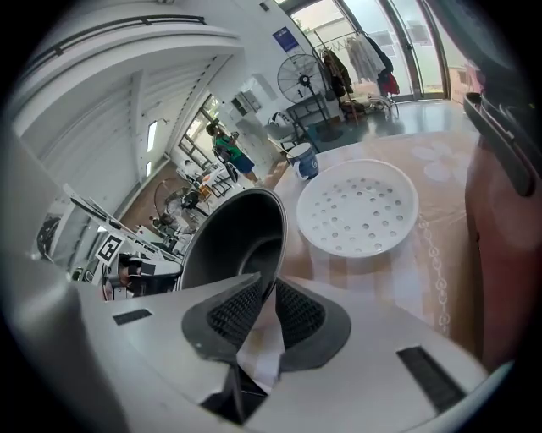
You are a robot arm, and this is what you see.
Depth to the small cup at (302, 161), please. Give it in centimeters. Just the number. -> 32.5
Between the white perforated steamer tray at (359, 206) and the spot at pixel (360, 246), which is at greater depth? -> white perforated steamer tray at (359, 206)
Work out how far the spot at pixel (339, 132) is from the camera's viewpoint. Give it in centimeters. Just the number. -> 181.3
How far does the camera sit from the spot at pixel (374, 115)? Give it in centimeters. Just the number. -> 153.5
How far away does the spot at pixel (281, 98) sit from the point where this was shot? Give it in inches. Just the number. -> 82.5
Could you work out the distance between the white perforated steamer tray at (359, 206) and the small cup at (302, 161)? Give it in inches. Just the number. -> 7.3
